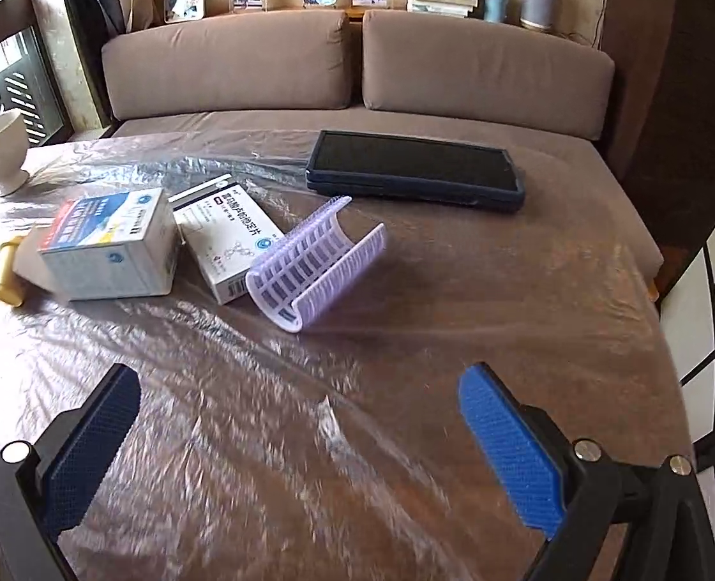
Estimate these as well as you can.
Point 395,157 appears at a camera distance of 27.4cm.
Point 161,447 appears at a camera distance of 15.2cm.
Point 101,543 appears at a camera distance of 11.8cm.
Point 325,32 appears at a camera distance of 103.8cm.
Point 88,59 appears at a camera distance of 102.4cm.
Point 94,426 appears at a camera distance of 7.4cm.
